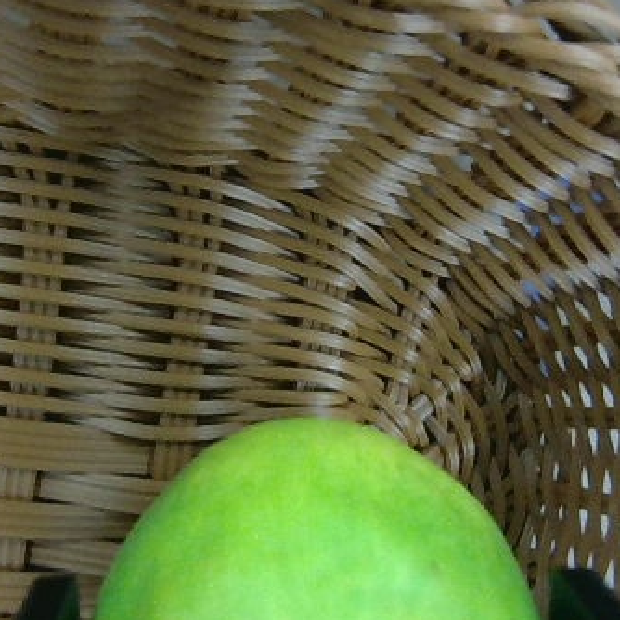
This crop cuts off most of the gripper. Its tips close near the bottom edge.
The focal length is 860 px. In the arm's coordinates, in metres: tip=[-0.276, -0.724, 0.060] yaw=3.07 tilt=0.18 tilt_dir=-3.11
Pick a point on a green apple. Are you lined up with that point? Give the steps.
Green apple: pixel (314, 585)
Going straight down, the gripper lands at: (312, 606)
Offset right in the image ≈ -0.006 m
Offset up in the image ≈ 0.014 m
Image right, in the arm's axes = (cos(yaw), sin(yaw)) = (cos(3.07), sin(3.07)) = (-0.997, 0.072)
Image up, in the arm's axes = (-sin(yaw), cos(yaw)) = (-0.072, -0.997)
Move = offset right * image right + offset up * image up = -0.006 * (-0.997, 0.072) + 0.014 * (-0.072, -0.997) = (0.005, -0.014) m
Target = tip + move = (-0.276, -0.724) + (0.005, -0.014) = (-0.271, -0.738) m
Length of the move = sqrt(0.005^2 + (-0.014)^2) = 0.015 m
Lined up (within 0.02 m)? 0.015 < 0.02, so yes
